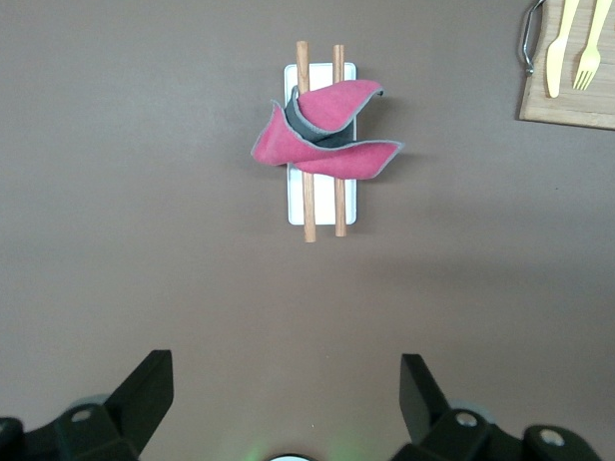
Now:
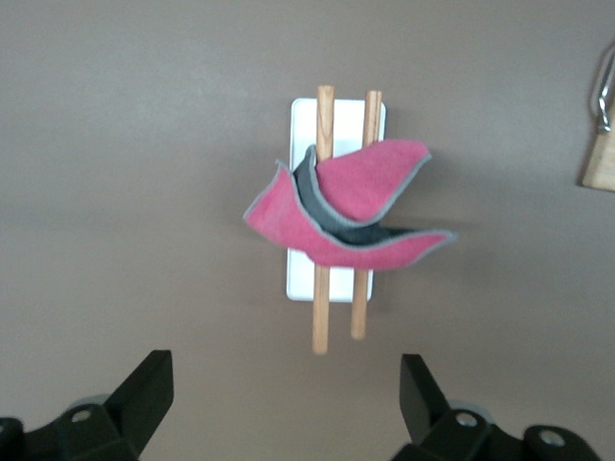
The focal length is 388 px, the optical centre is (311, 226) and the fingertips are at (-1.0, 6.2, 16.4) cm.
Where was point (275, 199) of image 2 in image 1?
[272, 131]
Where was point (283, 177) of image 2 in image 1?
[276, 112]
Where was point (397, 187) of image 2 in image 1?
[356, 107]
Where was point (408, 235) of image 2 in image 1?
[367, 141]
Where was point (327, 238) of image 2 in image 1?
[306, 143]
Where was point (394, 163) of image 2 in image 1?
[354, 92]
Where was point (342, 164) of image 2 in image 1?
[316, 94]
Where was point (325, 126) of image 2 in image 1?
[303, 69]
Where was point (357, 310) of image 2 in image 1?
[338, 213]
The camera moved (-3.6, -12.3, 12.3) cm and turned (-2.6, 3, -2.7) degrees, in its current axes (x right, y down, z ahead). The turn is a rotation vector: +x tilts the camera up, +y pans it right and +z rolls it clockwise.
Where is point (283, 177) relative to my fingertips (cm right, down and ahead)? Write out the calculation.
Match in image 1: (276, 112)
Lens distortion: small
With the camera's turn undone = (276, 112) rotated by (2.6, -3, 2.7) degrees = (261, 90)
Parallax in y = 90 − 177 = -87 px
Pixels from centre = 90 − 226 = -136 px
Depth = (focal length × move down − pixels from centre × move ahead) ÷ parallax = (388 × (-12.3) − (-136) × 12.3) ÷ (-87) = (-4772.4 − (-1672.8)) ÷ (-87) = -3099.6 ÷ (-87) = 35.6 cm
Right of the camera = (x − centre x) × depth ÷ focal length = (283 − 311) × 35.6 ÷ 388 = -2.6 cm
Down from the camera = (y − centre y) × depth ÷ focal length = (177 − 226) × 35.6 ÷ 388 = -4.5 cm
From the fingertips = (right, down, depth) − fingertips = (-2.6, -4.5, 35.6) − (-1.0, 6.2, 16.4) = (-1.6, -10.7, 19.2) cm
Between the fingers? no
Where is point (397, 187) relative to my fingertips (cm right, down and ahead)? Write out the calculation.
Match in image 1: (356, 107)
Lens distortion: small
With the camera's turn undone = (356, 107) rotated by (2.6, -3, 2.7) degrees = (342, 90)
Parallax in y = 90 − 187 = -97 px
Pixels from centre = 90 − 226 = -136 px
Depth = (focal length × move down − pixels from centre × move ahead) ÷ parallax = (388 × (-12.3) − (-136) × 12.3) ÷ (-97) = (-4772.4 − (-1672.8)) ÷ (-97) = -3099.6 ÷ (-97) = 32.0 cm
Right of the camera = (x − centre x) × depth ÷ focal length = (397 − 311) × 32.0 ÷ 388 = 7.1 cm
Down from the camera = (y − centre y) × depth ÷ focal length = (187 − 226) × 32.0 ÷ 388 = -3.2 cm
From the fingertips = (right, down, depth) − fingertips = (7.1, -3.2, 32.0) − (-1.0, 6.2, 16.4) = (8.1, -9.4, 15.6) cm
Between the fingers? no
